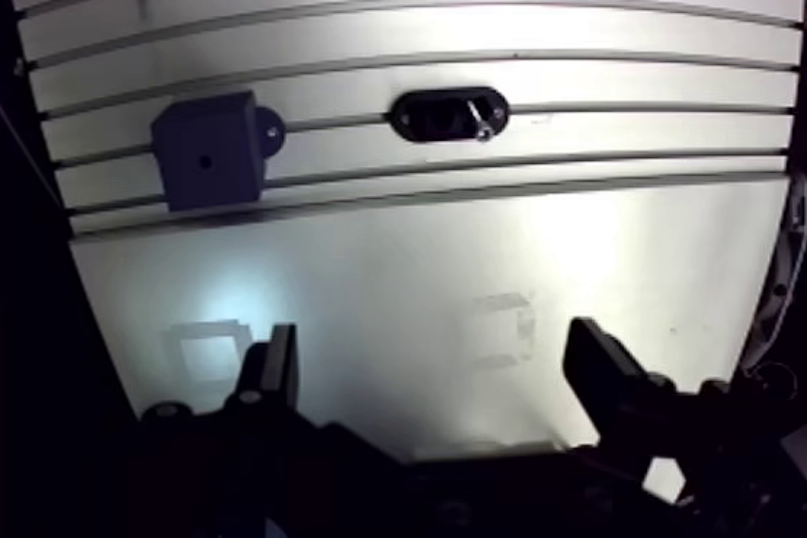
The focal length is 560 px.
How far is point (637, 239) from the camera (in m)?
0.521
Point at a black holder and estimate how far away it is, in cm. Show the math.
Position in the image: (450, 114)
Edge pixels: (446, 88), (448, 141)
Size in the image = √((448 − 446)² + (141 − 88)²) = 53 px
Physical size ≈ 4.6 cm
Depth = focal length × physical size / size in the image = 560 × 4.6 / 53 = 48.6 cm
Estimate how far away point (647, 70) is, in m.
0.444
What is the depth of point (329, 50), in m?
0.440
